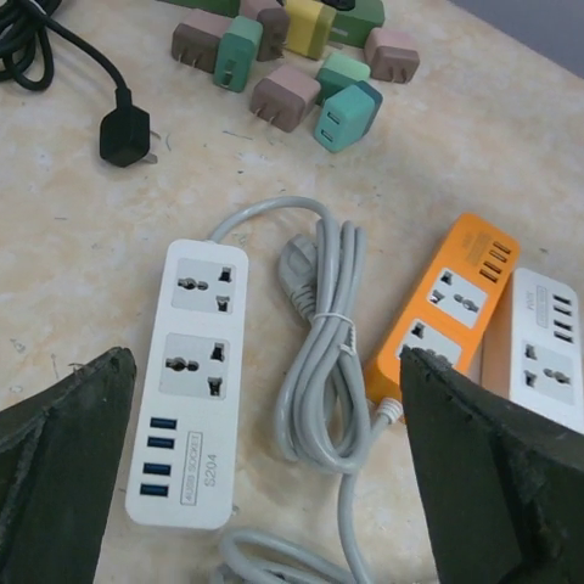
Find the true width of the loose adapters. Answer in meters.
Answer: 0.045 m.
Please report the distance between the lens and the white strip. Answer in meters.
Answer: 0.268 m.
